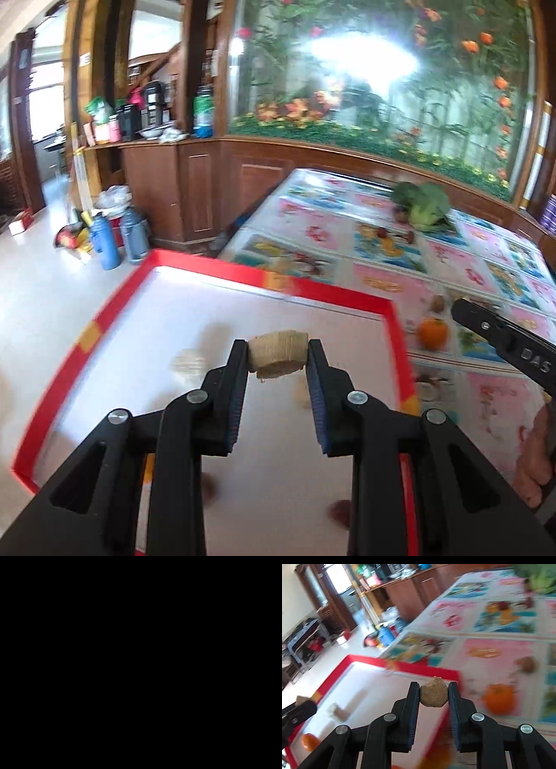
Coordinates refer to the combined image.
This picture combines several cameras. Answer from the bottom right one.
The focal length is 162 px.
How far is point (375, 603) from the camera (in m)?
1.95
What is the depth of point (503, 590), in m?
0.39
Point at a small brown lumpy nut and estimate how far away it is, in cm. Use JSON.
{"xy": [433, 695], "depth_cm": 11.3}
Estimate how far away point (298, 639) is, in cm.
244.6
